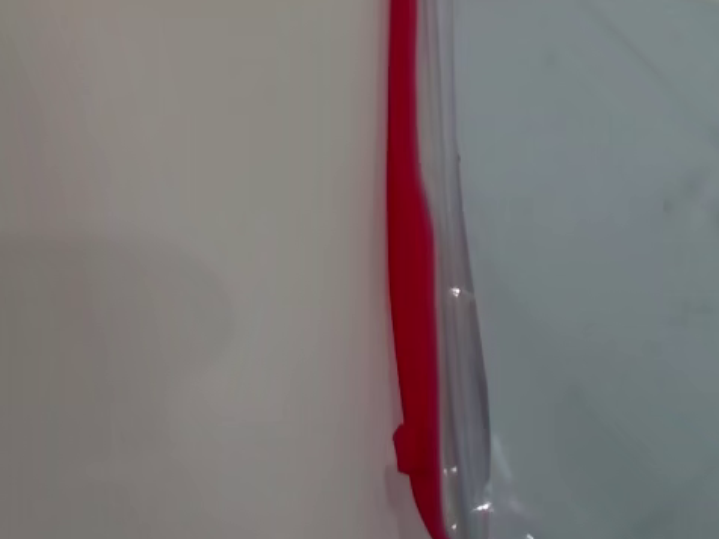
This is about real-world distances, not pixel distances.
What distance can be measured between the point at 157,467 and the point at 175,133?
0.310 feet

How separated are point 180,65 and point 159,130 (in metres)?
0.026

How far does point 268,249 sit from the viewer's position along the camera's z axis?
23.5cm

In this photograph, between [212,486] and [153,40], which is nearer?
[212,486]

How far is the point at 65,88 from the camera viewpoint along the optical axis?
246mm

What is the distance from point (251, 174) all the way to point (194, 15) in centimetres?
6.0

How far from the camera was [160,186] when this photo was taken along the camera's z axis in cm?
23.8

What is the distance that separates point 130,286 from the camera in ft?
0.718

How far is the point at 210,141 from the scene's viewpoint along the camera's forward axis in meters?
0.251

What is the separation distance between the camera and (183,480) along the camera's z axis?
0.643 ft

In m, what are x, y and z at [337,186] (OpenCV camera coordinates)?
(-0.006, -0.023, 0.255)

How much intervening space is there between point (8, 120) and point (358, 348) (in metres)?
0.105

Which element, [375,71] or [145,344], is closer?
[145,344]

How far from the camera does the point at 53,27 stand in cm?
25.7

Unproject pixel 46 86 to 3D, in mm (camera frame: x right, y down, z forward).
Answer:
(-82, -48, 245)

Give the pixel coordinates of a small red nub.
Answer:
(404,447)

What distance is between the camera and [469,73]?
30.5 centimetres
